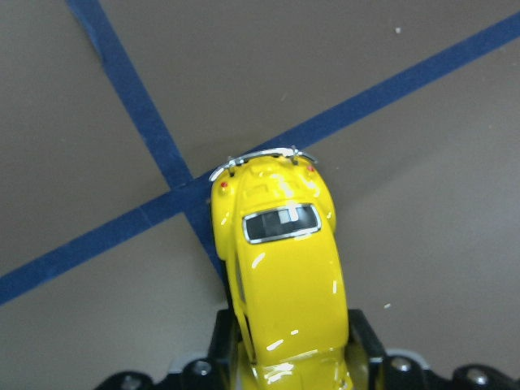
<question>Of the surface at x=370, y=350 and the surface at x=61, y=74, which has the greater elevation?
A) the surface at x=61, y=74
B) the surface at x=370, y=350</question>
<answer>B)</answer>
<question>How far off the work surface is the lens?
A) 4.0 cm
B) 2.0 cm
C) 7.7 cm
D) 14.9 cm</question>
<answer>D)</answer>
